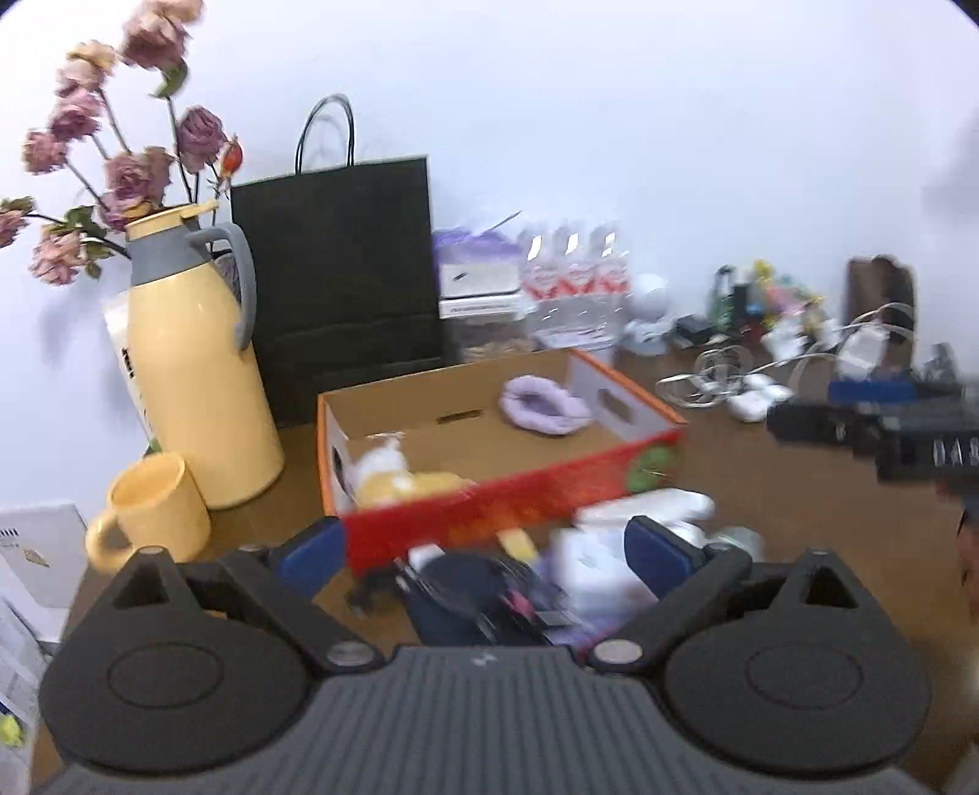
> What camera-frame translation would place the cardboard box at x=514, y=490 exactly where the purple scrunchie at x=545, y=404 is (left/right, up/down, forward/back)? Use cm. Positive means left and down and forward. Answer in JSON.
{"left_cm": -4.4, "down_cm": -6.9, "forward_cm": 15.4}
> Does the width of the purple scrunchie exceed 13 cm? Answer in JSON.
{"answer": false}
